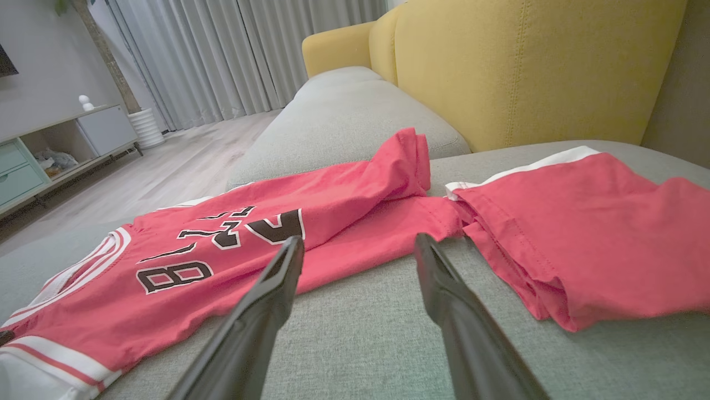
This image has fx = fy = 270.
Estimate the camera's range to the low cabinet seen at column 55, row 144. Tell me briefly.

The camera is separated from the low cabinet seen at column 55, row 144 by 6.6 feet.

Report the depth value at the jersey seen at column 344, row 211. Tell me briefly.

Measured from the camera, the jersey seen at column 344, row 211 is 0.8 feet away.

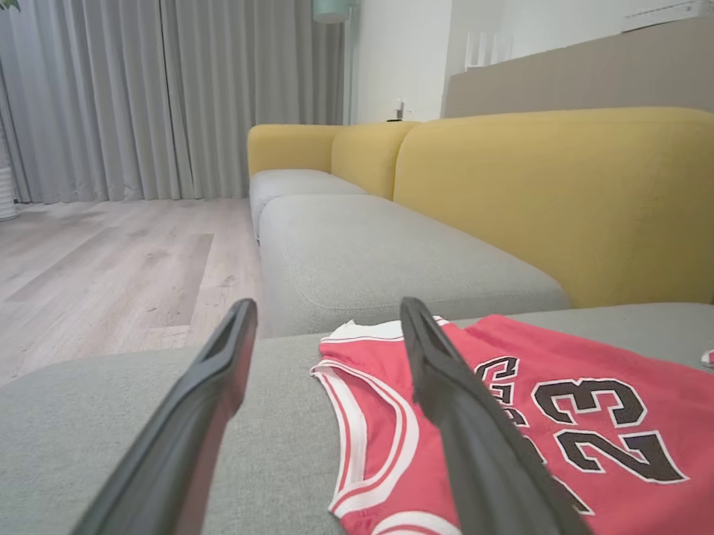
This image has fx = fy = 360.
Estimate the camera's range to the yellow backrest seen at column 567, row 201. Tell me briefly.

The camera is separated from the yellow backrest seen at column 567, row 201 by 2.6 feet.

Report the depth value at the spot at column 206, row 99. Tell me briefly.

Measured from the camera, the spot at column 206, row 99 is 10.3 feet away.

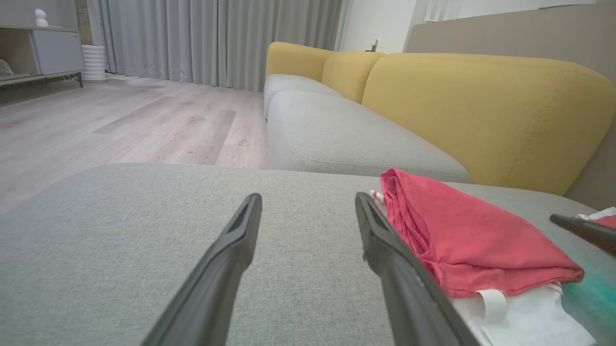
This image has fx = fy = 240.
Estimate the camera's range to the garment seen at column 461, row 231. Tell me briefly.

The camera is separated from the garment seen at column 461, row 231 by 0.7 feet.

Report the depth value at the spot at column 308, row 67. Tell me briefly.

Measured from the camera, the spot at column 308, row 67 is 8.3 feet away.

